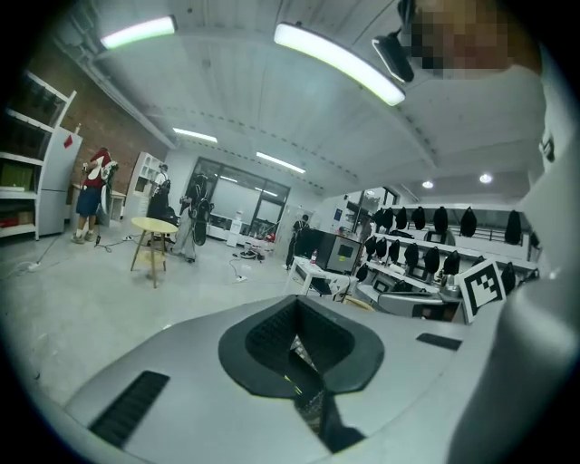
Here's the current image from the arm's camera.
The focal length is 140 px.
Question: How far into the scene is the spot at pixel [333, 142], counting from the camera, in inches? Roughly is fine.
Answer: 86 in

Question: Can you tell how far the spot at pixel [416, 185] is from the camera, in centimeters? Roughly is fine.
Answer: 498 cm

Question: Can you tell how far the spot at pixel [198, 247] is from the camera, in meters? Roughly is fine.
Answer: 2.92 m

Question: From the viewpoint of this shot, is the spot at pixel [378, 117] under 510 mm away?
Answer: no

